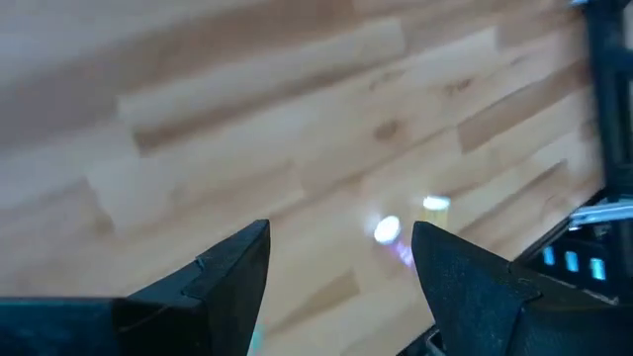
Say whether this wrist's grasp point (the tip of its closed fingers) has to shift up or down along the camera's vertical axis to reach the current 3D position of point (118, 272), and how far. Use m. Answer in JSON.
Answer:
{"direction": "down", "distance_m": 0.053}

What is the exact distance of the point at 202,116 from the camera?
260mm

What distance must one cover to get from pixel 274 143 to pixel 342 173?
0.076 m

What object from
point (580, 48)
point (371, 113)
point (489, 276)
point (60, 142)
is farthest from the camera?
point (580, 48)

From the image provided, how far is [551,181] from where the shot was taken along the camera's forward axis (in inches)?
18.74

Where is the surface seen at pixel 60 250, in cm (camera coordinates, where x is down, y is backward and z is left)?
(5.1, -23.0, 18.7)

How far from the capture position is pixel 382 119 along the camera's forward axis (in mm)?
335

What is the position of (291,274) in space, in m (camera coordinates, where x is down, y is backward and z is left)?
(0.091, -0.309, 0.026)

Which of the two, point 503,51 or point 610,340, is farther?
point 503,51

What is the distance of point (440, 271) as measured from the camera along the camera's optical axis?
3.43 inches

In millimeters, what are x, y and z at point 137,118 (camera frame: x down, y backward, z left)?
(-47, -241, 137)

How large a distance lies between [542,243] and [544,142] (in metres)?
0.152

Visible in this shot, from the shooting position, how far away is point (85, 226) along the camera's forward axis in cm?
23.5

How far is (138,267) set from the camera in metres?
0.253

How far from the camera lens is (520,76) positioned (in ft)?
1.390

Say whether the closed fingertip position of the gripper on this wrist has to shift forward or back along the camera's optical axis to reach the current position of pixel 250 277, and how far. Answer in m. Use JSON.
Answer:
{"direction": "back", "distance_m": 0.028}

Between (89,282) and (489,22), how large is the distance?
0.492m

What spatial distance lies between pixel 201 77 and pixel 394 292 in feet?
0.977

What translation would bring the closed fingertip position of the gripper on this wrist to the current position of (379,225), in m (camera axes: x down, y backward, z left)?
(0.030, -0.237, -0.056)

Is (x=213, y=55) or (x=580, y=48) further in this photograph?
(x=580, y=48)

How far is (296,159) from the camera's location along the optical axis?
29.9 centimetres

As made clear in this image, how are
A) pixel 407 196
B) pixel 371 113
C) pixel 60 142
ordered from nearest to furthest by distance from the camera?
pixel 60 142 → pixel 371 113 → pixel 407 196

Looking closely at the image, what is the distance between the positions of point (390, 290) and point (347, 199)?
0.123m

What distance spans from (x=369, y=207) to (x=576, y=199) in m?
0.400

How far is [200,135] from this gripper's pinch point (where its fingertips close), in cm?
19.4

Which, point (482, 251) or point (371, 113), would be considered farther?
point (371, 113)

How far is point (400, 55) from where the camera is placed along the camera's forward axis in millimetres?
337
